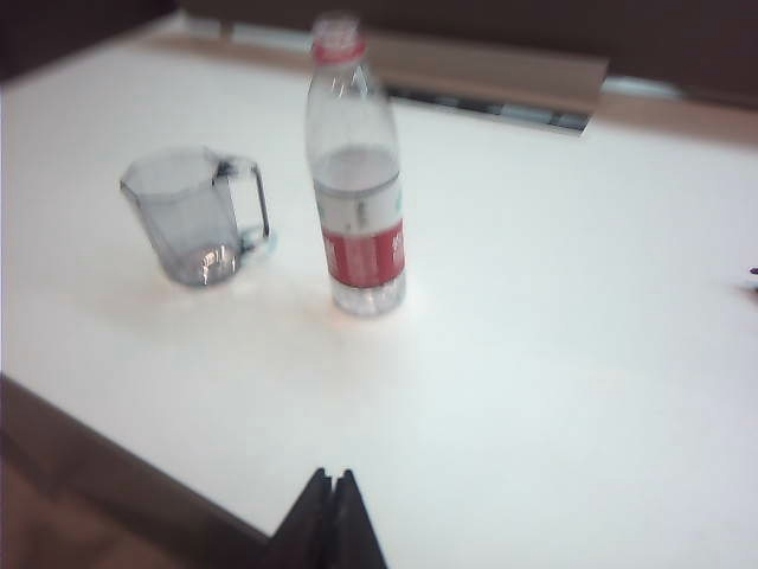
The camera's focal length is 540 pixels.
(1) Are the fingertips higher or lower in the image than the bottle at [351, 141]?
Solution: lower
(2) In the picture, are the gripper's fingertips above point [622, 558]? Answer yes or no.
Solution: yes
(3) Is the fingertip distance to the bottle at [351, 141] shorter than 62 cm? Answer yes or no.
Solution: yes
